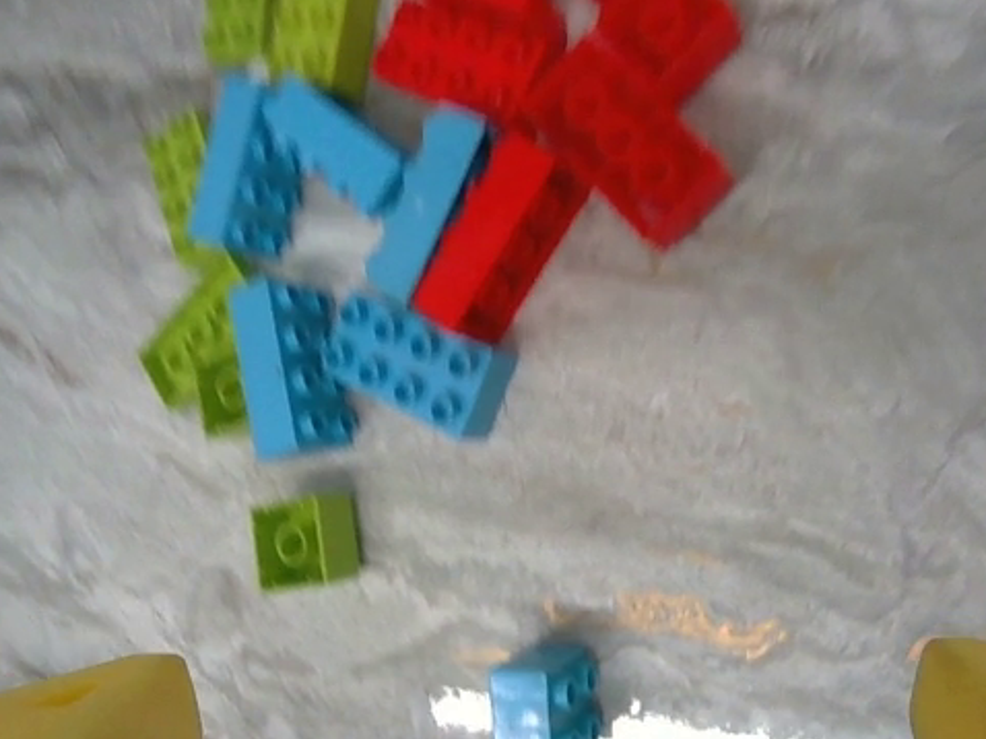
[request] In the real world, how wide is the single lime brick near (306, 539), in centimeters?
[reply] Around 3.8 centimeters across.
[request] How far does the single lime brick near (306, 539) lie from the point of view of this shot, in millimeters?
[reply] Somewhere near 284 millimeters.
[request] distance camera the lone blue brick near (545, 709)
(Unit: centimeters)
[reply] Close to 23.1 centimeters.
